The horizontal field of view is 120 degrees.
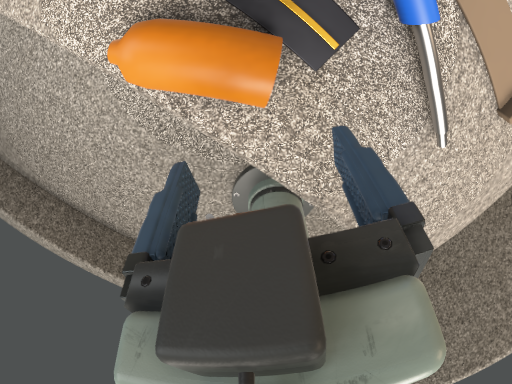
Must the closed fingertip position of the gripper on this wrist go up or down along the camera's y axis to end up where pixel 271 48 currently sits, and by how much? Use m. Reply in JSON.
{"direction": "up", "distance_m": 0.091}

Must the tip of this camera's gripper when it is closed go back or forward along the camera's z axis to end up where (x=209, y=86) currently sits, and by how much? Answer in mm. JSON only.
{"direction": "forward", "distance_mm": 24}

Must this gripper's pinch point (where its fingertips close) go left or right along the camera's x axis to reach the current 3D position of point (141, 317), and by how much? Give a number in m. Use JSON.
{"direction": "left", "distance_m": 0.039}

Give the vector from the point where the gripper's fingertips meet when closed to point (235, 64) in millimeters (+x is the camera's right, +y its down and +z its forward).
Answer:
(-19, -76, 10)

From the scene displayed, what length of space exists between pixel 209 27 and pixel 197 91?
0.056m

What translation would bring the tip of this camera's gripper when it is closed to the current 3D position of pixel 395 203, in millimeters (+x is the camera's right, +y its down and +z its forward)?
(51, 25, -72)

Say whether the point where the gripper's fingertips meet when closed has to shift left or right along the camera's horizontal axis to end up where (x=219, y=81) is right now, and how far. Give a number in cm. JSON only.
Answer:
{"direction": "left", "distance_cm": 3.2}

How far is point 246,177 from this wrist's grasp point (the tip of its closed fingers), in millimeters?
1081

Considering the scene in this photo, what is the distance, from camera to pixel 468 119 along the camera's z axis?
9.98 inches

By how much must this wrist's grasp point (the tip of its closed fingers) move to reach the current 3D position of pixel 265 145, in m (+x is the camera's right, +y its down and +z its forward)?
(0.008, -0.035, 0.132)

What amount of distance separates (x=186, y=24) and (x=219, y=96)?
70mm

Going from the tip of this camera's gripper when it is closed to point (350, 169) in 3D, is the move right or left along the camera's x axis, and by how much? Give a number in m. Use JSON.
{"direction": "right", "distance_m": 0.042}

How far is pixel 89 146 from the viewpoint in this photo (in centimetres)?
111.8

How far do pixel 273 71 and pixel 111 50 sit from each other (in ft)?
0.489

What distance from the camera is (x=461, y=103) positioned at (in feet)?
0.785

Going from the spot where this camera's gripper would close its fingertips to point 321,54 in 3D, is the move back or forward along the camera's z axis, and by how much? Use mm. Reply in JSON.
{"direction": "forward", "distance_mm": 56}

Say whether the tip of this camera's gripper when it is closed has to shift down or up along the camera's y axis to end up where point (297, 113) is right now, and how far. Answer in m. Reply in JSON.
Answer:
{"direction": "up", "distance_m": 0.068}

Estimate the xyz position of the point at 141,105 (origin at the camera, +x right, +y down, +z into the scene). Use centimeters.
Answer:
(-53.3, -40.3, 100.1)

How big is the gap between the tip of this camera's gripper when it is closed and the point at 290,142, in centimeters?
14.1

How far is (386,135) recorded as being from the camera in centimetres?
27.9
